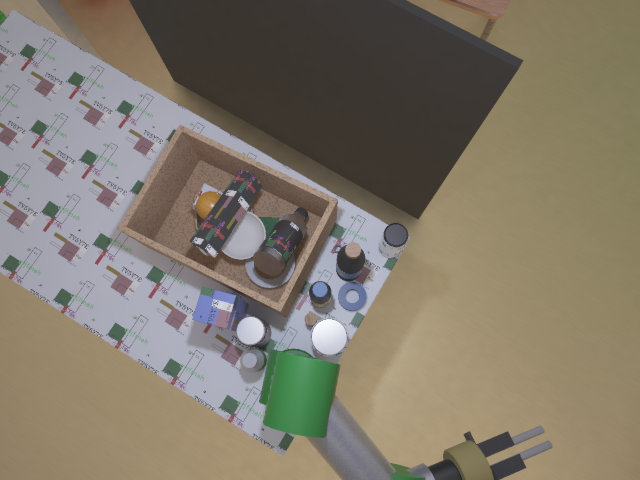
Input: What's the depth of the box seen at <226, 213> in this frame? No need to be exact.
Output: 1.1 m
Input: Compute the norm of the vector from the bowl seen at <245, 237> to the jar seen at <329, 337>. No need to be exact.
Output: 0.3 m
Input: For this image, determine the depth of the point at <181, 250>. No need to be exact.
Output: 1.3 m
